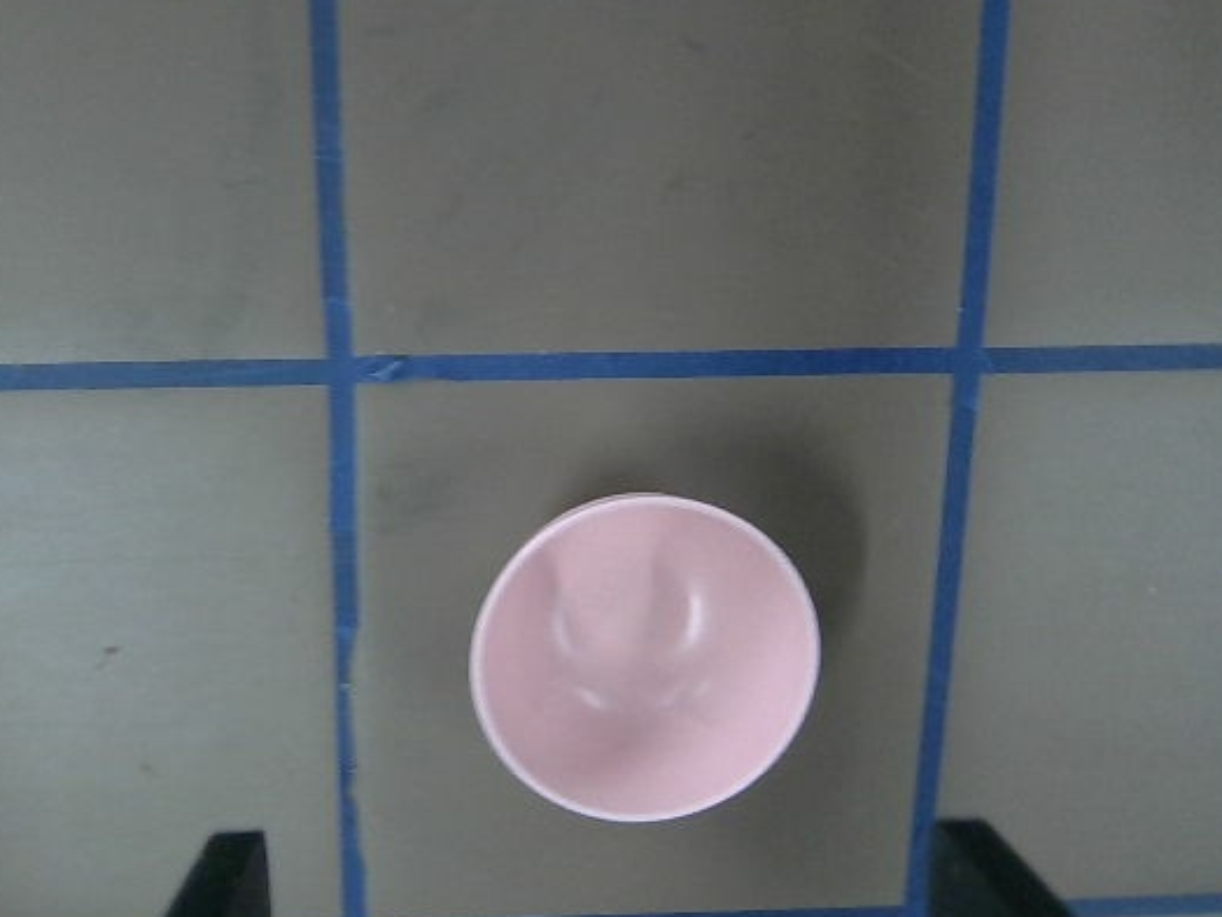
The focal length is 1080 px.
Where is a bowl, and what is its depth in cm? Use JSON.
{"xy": [642, 649], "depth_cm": 43.0}
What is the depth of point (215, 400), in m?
0.405
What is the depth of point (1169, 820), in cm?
45.6
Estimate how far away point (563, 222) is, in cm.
39.4
